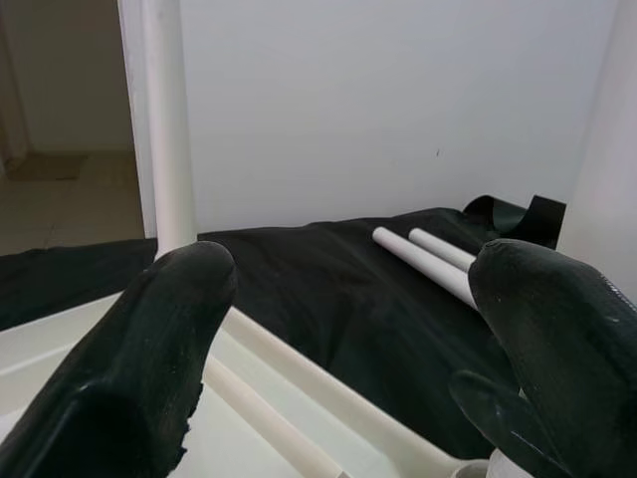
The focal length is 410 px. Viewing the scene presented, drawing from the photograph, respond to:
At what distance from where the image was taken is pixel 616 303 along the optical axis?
0.213 feet

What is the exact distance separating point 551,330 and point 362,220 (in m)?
0.648

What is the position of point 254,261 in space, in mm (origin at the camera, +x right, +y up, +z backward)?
(-100, -34, -585)

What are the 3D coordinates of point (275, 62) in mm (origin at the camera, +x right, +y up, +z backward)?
(-68, 250, -569)

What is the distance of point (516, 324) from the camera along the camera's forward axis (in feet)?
0.266

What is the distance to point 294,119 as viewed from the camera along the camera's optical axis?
609mm

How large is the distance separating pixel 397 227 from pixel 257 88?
1.112 feet

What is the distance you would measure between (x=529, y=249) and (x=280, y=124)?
0.556m

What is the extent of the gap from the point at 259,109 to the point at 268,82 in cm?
4.0

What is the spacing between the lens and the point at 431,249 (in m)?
0.662

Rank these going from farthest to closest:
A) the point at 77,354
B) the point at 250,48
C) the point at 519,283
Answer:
the point at 250,48, the point at 519,283, the point at 77,354

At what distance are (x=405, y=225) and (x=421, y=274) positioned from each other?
0.148 metres

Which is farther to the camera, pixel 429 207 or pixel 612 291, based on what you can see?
pixel 429 207

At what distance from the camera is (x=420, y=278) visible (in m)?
0.600

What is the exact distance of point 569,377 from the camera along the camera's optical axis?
6.7 centimetres

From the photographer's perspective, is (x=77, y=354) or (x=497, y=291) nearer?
(x=77, y=354)

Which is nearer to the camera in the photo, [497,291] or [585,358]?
[585,358]

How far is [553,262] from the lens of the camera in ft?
0.250

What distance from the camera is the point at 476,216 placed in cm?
80.7

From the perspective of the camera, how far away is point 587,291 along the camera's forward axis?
67mm

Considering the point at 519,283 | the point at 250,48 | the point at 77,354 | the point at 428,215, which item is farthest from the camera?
the point at 428,215

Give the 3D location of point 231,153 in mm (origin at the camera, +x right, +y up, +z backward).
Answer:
(-134, 123, -588)
